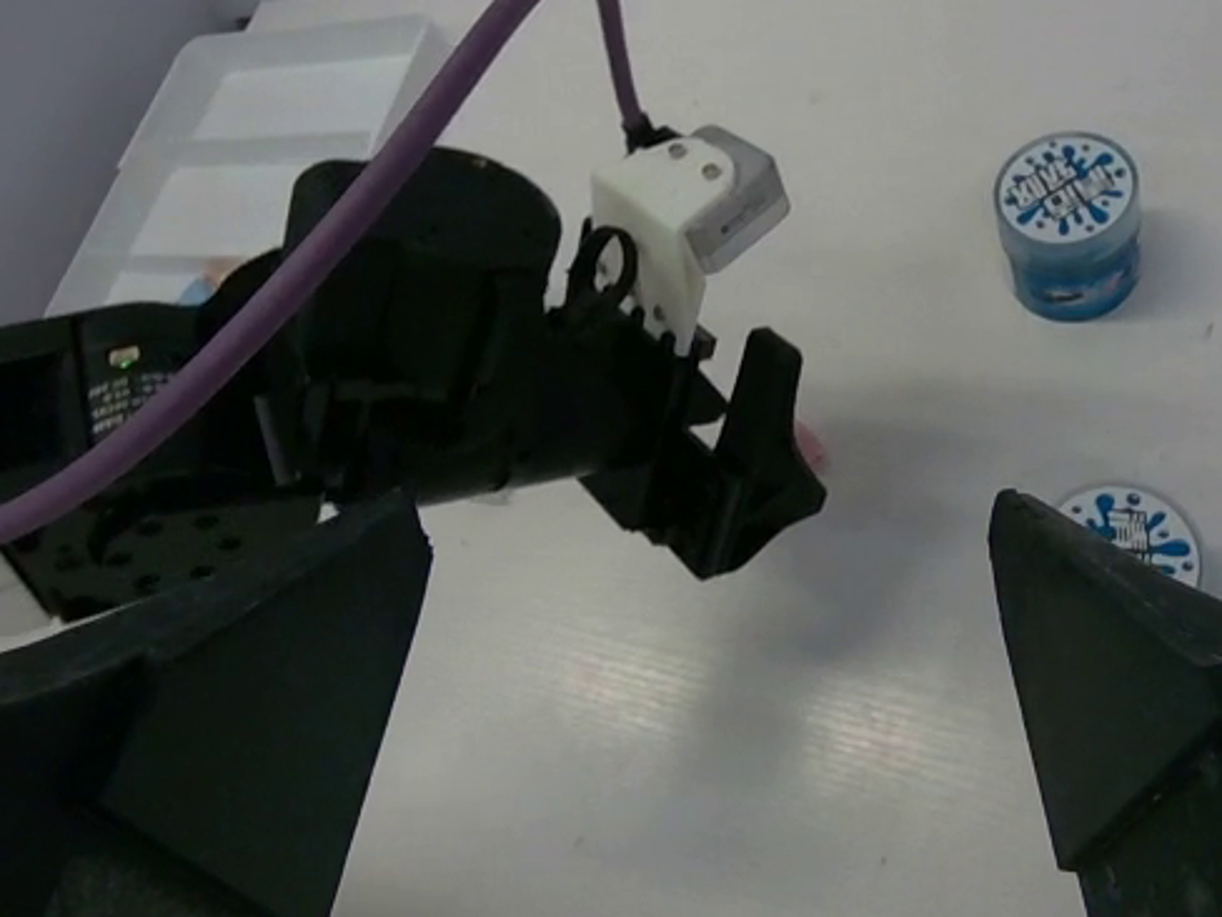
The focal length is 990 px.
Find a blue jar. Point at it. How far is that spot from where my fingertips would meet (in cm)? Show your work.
Where the fingertips would meet: pixel (704, 515), depth ≈ 14.9 cm
Blue jar: pixel (1067, 209), depth ≈ 43.8 cm
Ahead = object depth − fingertip depth = 43.8 − 14.9 = 28.9 cm
Right of the fingertips ≈ 15.1 cm
Down from the fingertips ≈ -9.9 cm
Total distance = √(ahead² + right² + down²) = √(28.9² + 15.1² + (-9.9)²) = 34.1 cm
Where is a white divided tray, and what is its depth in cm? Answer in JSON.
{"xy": [251, 108], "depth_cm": 81.4}
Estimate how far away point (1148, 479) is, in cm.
44.4
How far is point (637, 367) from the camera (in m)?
0.350
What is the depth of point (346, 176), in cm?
25.1
